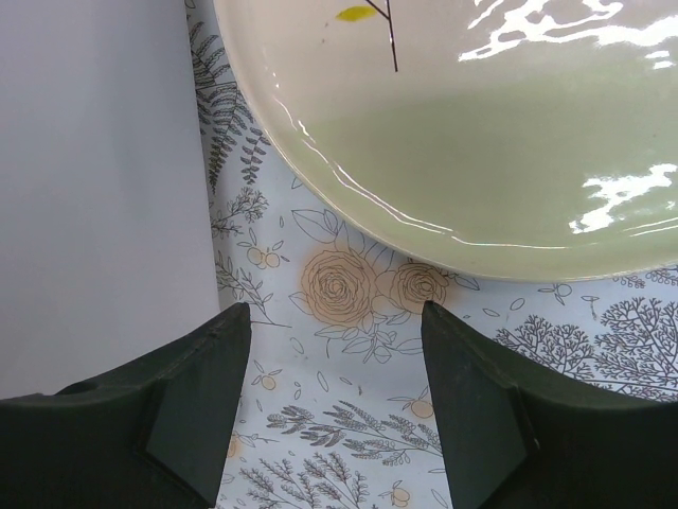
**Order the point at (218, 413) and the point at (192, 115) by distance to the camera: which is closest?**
The nearer one is the point at (218, 413).

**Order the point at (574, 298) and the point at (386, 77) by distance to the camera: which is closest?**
The nearer one is the point at (386, 77).

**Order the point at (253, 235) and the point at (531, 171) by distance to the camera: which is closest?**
The nearer one is the point at (531, 171).

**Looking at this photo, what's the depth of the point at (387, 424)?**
Depth: 8.9 inches.

